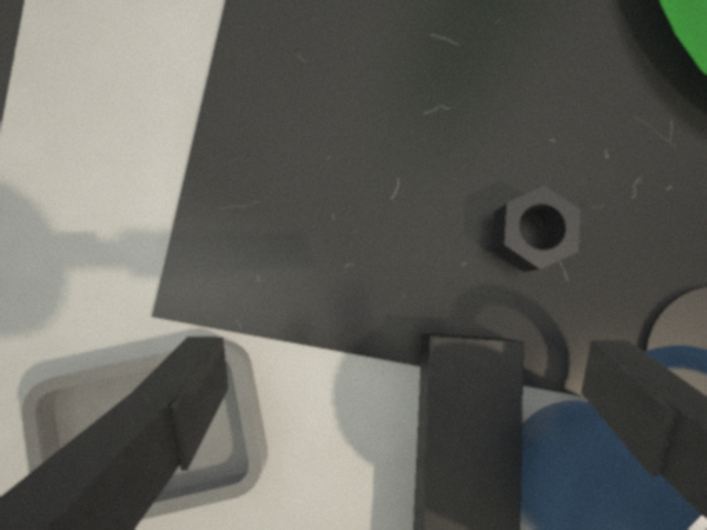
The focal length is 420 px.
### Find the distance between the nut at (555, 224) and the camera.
Around 9.1 inches.

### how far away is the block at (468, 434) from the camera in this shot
Around 8.0 inches.

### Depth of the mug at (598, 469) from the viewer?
Around 6.3 inches.

